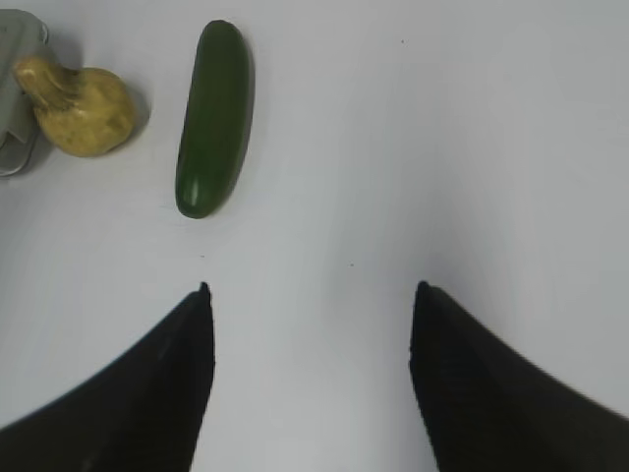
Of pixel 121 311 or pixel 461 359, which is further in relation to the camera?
pixel 121 311

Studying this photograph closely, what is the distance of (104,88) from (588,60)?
1.290 ft

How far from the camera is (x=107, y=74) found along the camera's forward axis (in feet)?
1.261

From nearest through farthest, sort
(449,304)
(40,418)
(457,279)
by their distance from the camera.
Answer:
1. (40,418)
2. (449,304)
3. (457,279)

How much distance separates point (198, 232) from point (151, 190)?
0.182 ft

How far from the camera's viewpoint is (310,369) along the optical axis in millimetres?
341

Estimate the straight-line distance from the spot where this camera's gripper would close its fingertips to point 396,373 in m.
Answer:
0.237

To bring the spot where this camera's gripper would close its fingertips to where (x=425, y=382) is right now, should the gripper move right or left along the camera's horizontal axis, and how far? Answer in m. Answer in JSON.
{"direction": "right", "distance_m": 0.026}

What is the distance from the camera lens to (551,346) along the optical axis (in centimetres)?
33.4

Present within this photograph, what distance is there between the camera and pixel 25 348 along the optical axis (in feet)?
1.178

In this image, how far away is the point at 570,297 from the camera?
1.127ft

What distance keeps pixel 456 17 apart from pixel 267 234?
258mm

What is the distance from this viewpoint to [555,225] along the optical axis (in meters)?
0.362

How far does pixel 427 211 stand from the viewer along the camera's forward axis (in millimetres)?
373

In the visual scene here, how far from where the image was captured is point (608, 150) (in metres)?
0.379

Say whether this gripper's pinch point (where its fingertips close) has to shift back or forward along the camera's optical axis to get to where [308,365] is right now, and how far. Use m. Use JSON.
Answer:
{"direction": "forward", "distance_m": 0.221}

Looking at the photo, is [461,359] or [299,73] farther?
[299,73]

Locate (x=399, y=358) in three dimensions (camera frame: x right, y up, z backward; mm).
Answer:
(58, -98, -339)

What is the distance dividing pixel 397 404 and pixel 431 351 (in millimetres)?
248

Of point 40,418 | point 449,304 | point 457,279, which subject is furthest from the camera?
point 457,279

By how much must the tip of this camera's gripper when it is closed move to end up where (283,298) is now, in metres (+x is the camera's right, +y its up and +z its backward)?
(-0.024, -0.034, -0.238)

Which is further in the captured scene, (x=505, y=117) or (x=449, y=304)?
(x=505, y=117)

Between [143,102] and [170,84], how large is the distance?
2.8 cm

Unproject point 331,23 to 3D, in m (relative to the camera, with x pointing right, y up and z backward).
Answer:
(0.014, 0.178, -0.441)

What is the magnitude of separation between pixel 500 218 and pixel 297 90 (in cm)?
19.9

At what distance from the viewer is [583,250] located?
0.354m

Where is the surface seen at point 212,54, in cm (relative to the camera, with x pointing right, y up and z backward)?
(-8.5, 13.4, -39.8)
